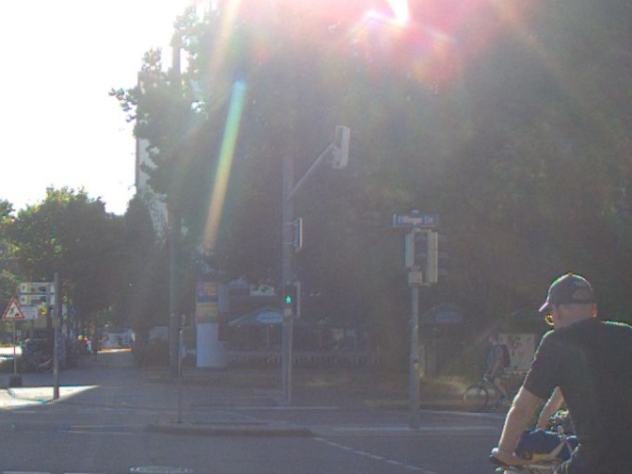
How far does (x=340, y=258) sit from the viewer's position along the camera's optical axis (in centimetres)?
4501

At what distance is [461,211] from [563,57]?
15.9ft

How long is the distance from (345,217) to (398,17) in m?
6.26

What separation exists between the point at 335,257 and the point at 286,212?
4.55m

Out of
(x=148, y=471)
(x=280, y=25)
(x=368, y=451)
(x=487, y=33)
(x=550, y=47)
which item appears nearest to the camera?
(x=148, y=471)

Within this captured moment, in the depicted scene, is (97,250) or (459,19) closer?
(459,19)

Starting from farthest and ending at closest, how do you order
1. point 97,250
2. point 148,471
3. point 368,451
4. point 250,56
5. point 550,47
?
point 97,250 → point 250,56 → point 550,47 → point 368,451 → point 148,471

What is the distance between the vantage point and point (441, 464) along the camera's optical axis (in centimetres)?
1976

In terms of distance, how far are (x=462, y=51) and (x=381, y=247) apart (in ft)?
18.8

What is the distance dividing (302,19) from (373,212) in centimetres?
669

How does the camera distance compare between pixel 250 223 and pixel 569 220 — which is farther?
pixel 250 223

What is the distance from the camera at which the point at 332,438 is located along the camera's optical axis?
76.5ft

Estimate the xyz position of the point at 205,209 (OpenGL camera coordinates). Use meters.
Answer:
(-3.50, 0.83, -48.38)

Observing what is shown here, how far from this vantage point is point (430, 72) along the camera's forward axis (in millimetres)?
44036

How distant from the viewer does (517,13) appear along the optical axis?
4585 cm

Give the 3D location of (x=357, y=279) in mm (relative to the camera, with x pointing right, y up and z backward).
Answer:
(1329, -1309, -49513)

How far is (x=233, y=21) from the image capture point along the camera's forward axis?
167 ft

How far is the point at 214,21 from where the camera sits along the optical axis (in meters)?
51.1

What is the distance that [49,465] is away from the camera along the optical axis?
60.1ft

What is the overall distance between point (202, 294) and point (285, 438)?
4332 cm

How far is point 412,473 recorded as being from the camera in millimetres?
18585

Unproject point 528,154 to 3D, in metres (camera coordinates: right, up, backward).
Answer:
(5.75, 2.11, -42.33)
